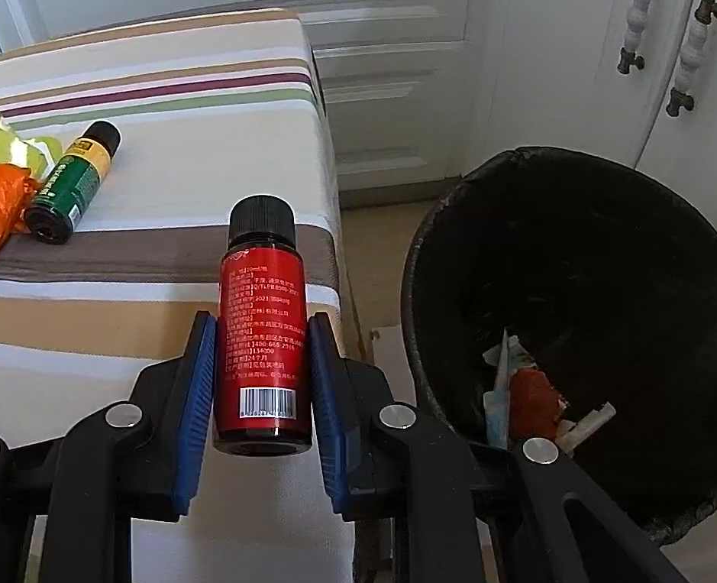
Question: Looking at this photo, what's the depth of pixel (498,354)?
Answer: Its depth is about 41.8 centimeters.

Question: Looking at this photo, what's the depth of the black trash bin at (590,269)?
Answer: Its depth is about 37.5 centimeters.

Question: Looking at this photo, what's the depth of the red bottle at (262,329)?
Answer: Its depth is about 10.9 centimeters.

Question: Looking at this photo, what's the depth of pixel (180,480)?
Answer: Its depth is about 7.0 centimeters.

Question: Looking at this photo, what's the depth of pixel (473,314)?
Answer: Its depth is about 40.3 centimeters.

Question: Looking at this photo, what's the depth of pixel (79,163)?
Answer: Its depth is about 17.9 centimeters.

